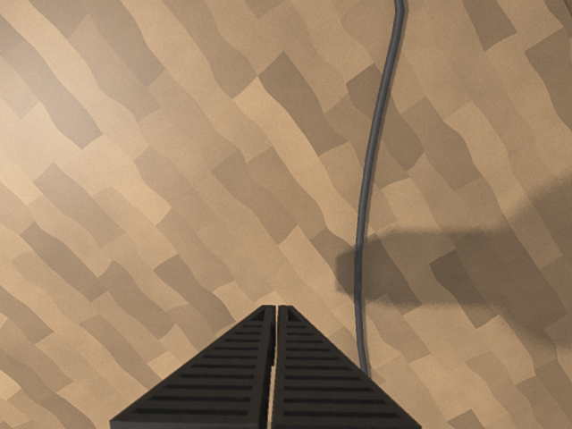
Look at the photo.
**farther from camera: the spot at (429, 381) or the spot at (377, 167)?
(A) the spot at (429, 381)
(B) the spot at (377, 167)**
(A) the spot at (429, 381)

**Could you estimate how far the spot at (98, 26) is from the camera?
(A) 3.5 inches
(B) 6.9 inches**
(B) 6.9 inches

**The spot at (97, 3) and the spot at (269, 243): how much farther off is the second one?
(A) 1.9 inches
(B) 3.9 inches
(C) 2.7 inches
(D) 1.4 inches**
(D) 1.4 inches

